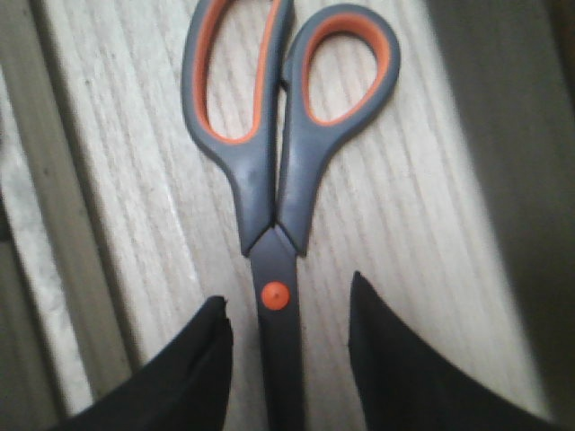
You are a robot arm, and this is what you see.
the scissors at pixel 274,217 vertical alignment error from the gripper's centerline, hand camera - 0.01 m up
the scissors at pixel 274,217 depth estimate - 0.16 m
